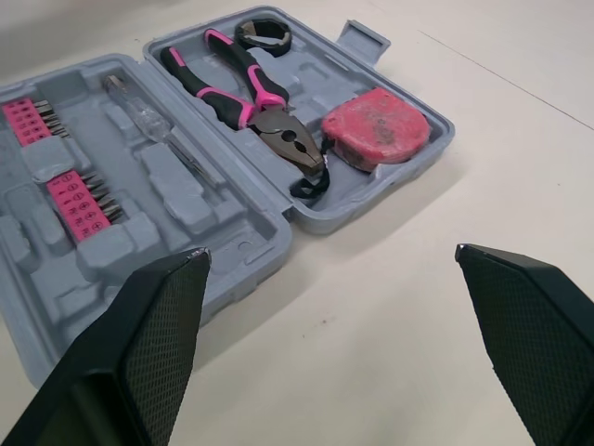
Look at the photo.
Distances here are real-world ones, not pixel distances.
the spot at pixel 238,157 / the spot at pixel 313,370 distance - 4.7 inches.
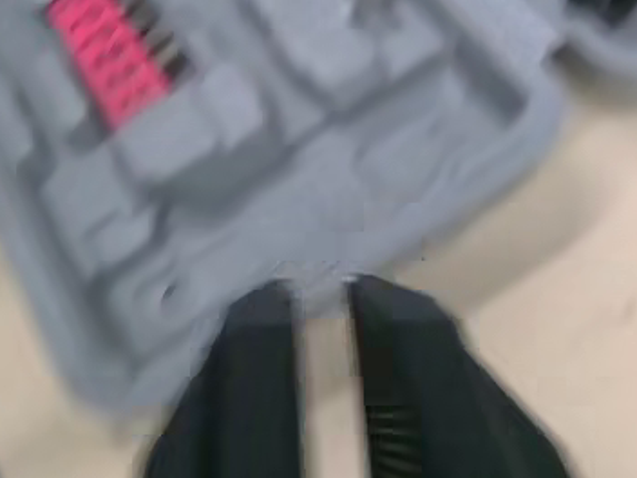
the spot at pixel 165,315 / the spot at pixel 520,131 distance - 3.3 inches.
